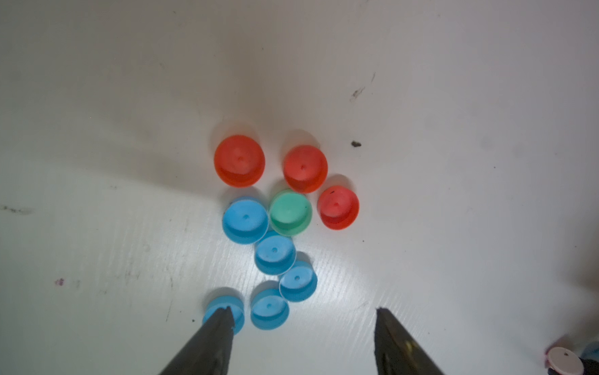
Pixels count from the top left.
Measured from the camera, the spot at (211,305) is 0.15m away.
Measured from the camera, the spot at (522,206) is 0.18m away.
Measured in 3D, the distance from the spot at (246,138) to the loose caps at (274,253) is 0.07m.
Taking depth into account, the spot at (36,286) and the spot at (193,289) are 0.08m apart.
